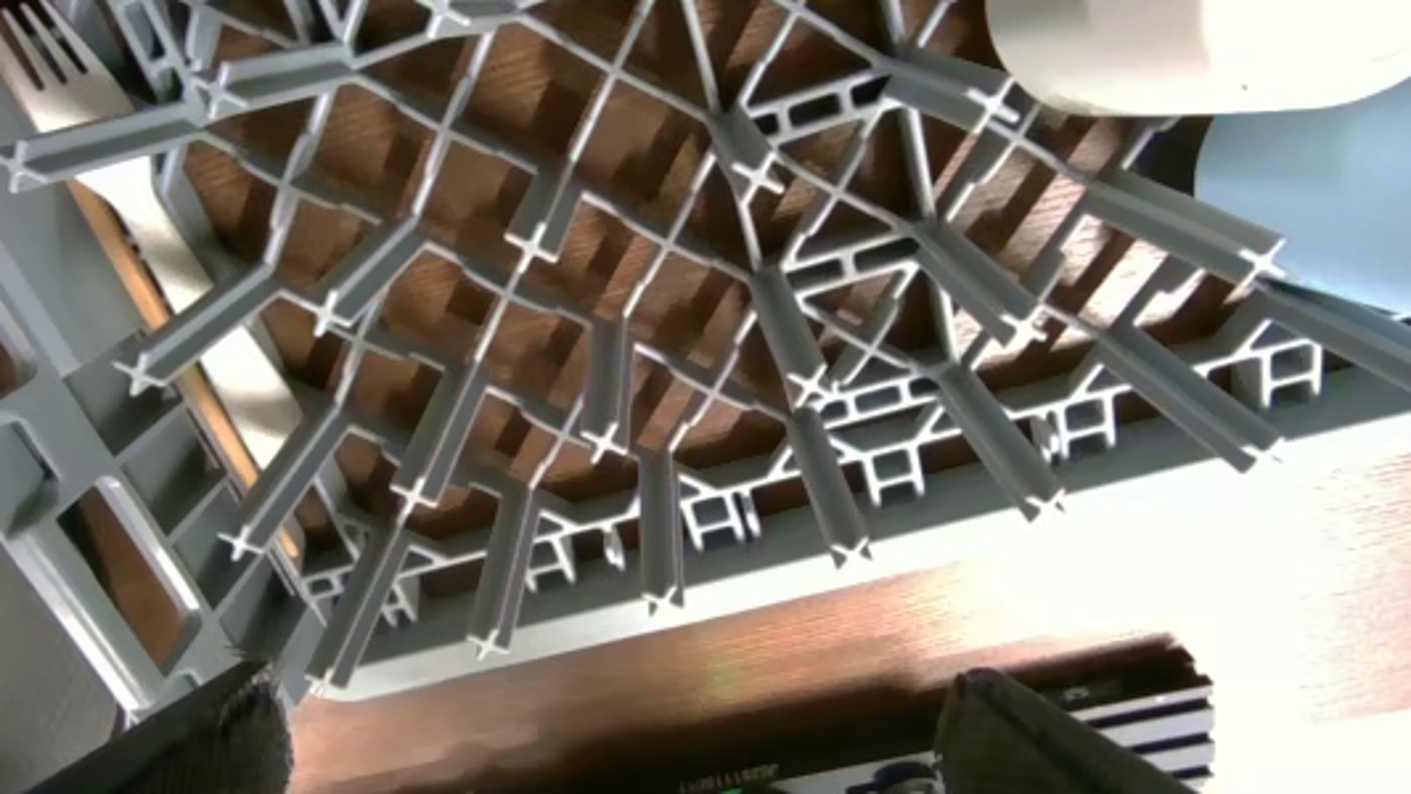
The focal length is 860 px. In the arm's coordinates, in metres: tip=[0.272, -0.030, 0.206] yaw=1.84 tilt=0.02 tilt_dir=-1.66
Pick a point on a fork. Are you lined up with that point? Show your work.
Fork: at (67, 88)
Spot straight below the gripper: (632, 240)
Gap right in the image ≈ -0.163 m
Gap up in the image ≈ 0.052 m
Image right, in the arm's axes = (cos(yaw), sin(yaw)) = (cos(1.84), sin(1.84)) = (-0.266, 0.964)
Image up, in the arm's axes = (-sin(yaw), cos(yaw)) = (-0.964, -0.266)
Move = gap right × image right + gap up × image up = -0.163 × (-0.266, 0.964) + 0.052 × (-0.964, -0.266) = (-0.007, -0.171) m
New position = tip + move = (0.272, -0.030) + (-0.007, -0.171) = (0.265, -0.201) m
Distance to move = √((-0.007)² + (-0.171)²) = 0.171 m
Lined up (within 0.02 m)? 0.171 ≥ 0.02, so no
